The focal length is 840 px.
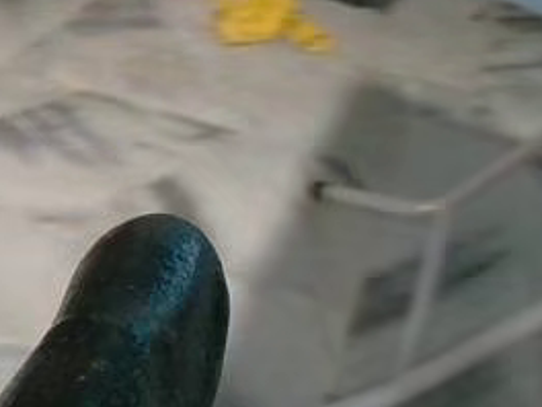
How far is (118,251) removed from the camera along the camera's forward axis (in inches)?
3.71

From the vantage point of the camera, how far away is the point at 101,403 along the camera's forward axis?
0.221 feet

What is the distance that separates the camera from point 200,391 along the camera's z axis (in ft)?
0.309

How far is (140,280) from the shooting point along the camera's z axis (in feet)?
0.286
